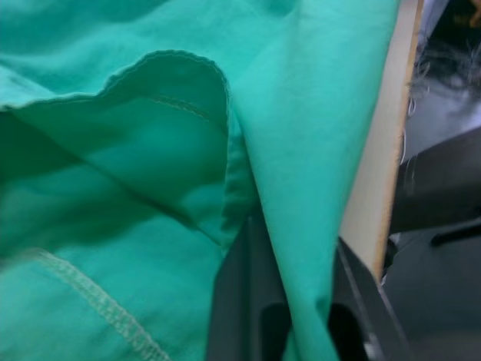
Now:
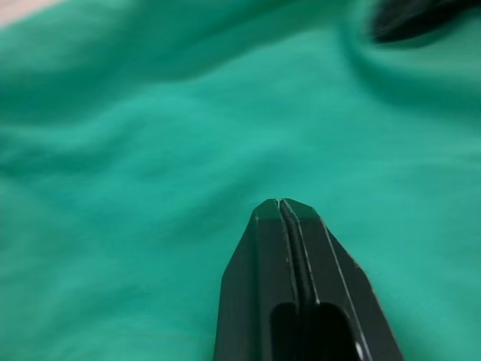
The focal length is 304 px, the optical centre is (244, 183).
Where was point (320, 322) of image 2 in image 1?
on the gripper
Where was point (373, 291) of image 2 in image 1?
on the gripper
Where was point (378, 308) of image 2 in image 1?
on the gripper
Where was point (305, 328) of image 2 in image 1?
on the gripper
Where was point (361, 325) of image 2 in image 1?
on the gripper
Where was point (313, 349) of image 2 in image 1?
on the gripper
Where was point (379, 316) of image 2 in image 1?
on the gripper
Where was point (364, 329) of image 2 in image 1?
on the gripper
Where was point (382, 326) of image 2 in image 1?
on the gripper
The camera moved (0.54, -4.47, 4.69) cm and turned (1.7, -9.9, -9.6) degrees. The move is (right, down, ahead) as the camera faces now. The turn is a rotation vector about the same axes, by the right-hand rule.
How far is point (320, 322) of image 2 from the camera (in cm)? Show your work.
Same point in image 1: it moves with the camera, so can't triangulate
Estimated depth: about 5.8 cm
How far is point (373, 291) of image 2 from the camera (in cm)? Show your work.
Same point in image 1: it moves with the camera, so can't triangulate
Estimated depth: about 6.2 cm
